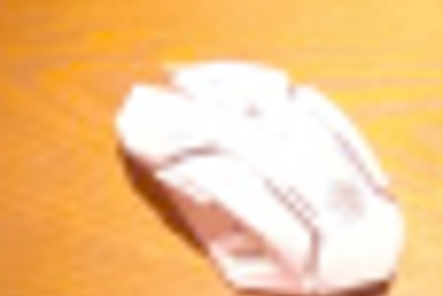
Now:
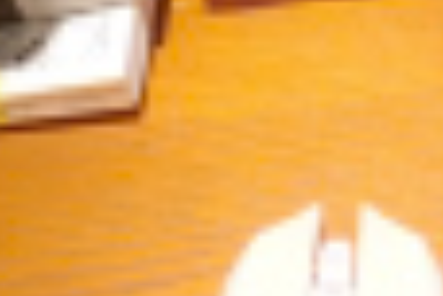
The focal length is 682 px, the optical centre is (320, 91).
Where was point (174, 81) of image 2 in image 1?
out of view
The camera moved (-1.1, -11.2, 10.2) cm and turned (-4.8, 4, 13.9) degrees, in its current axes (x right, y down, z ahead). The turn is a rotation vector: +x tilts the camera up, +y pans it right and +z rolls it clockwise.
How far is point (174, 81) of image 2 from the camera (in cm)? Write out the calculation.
In image 1: out of view, so can't triangulate
Depth ≈ 29.8 cm
